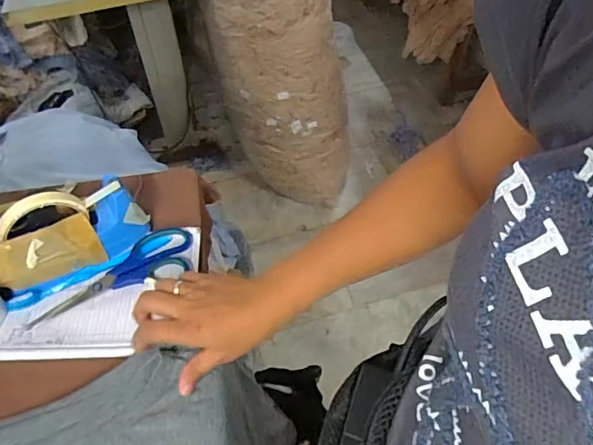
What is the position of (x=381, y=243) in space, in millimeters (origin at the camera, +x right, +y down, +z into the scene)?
(73, 17, 428)

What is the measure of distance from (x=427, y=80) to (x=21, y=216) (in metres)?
1.886

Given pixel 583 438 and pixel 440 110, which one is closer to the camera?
pixel 583 438

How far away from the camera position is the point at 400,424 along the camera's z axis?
1.011 feet

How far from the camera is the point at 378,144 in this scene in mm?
1868

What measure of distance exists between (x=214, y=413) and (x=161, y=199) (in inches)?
11.40

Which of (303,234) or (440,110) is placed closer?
(303,234)

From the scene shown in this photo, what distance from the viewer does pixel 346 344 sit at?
4.657ft

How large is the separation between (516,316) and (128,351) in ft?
1.323

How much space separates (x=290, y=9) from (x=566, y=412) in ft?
3.874

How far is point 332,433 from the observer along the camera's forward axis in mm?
370

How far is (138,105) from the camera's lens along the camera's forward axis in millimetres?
1791

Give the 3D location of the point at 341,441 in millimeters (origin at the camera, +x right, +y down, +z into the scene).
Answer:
(30, 154, 360)

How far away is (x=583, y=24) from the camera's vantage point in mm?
190

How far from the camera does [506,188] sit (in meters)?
0.216

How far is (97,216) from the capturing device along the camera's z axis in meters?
0.536

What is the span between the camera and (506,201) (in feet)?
0.701

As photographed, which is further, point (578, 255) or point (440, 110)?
point (440, 110)

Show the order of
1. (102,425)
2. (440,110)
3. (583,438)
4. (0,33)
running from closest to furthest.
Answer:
(583,438) → (102,425) → (0,33) → (440,110)

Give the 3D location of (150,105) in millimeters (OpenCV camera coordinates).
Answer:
(-568, -453, 1796)

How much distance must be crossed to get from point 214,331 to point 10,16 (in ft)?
3.513

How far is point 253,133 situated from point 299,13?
0.401 meters

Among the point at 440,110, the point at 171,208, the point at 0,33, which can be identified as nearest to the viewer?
the point at 171,208
